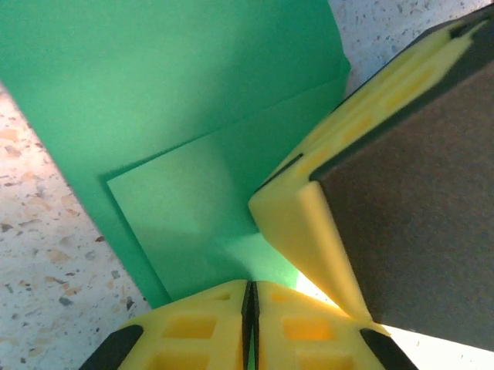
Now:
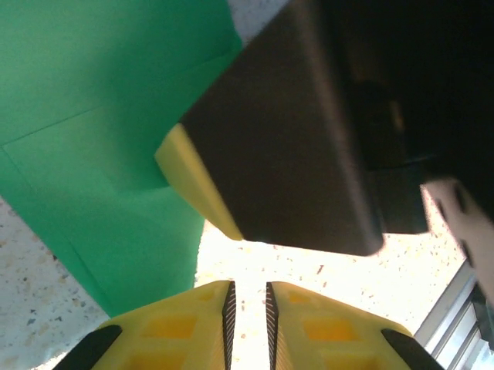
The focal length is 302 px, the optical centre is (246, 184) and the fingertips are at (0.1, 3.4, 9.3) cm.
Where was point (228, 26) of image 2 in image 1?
[337, 50]
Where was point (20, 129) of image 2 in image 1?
[126, 158]
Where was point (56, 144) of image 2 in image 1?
[158, 179]
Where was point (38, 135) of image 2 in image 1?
[143, 168]
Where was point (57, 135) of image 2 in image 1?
[161, 169]
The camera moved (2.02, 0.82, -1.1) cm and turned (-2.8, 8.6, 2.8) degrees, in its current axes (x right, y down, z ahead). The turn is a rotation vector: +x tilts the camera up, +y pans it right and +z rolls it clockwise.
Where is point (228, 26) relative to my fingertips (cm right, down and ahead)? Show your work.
Match in image 1: (337, 50)
Lens distortion: small
Without the rotation = (337, 50) rotated by (2.8, -8.6, -2.8) degrees = (284, 33)
Shift in x = 284 - 228 = 56 px
Pixels from centre = 284 - 246 = 38 px
Depth = (focal length * move right - pixels from centre * move ahead) / shift = (302 * 2.02 - 38 * (-1.1)) / 56 = (610.04 - (-41.8)) / 56 = 651.84 / 56 = 11.6 cm
Right of the camera = (x - centre x) * depth / focal length = (228 - 246) * 11.6 / 302 = -0.7 cm
Down from the camera = (y - centre y) * depth / focal length = (26 - 184) * 11.6 / 302 = -6.1 cm
Offset = (right, down, depth) - fingertips = (-0.7, -6.1, 11.6) - (0.1, 3.4, 9.3) = (-0.8, -9.5, 2.3) cm
Between the fingers? no
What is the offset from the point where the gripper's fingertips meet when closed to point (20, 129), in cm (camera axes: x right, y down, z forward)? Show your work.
Match in image 1: (126, 158)
Lens distortion: small
Without the rotation = (126, 158) rotated by (2.8, -8.6, -2.8) degrees = (67, 148)
Shift in x = 67 - 20 = 47 px
Pixels from centre = 67 - 246 = -179 px
Depth = (focal length * move right - pixels from centre * move ahead) / shift = (302 * 2.02 - (-179) * (-1.1)) / 47 = (610.04 - 196.9) / 47 = 413.14 / 47 = 8.8 cm
Right of the camera = (x - centre x) * depth / focal length = (20 - 246) * 8.8 / 302 = -6.6 cm
Down from the camera = (y - centre y) * depth / focal length = (129 - 184) * 8.8 / 302 = -1.6 cm
Offset = (right, down, depth) - fingertips = (-6.6, -1.6, 8.8) - (0.1, 3.4, 9.3) = (-6.7, -5.0, -0.5) cm
Between the fingers? no
